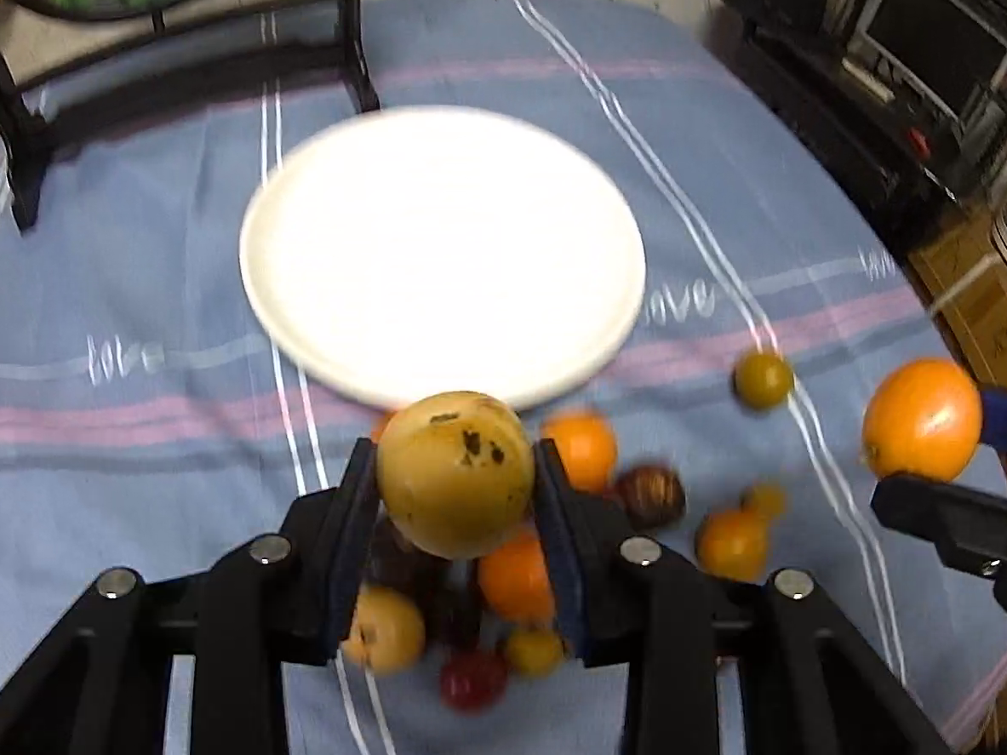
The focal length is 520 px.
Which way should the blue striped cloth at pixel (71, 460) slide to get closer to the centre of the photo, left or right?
Right.
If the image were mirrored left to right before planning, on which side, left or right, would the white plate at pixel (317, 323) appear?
Right.
